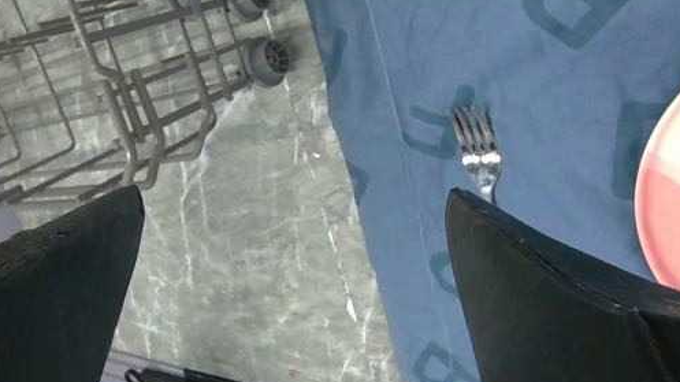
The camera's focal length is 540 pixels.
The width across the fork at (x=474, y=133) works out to 22 millimetres.
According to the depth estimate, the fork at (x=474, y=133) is 329 millimetres from the camera.
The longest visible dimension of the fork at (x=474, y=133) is 58 millimetres.
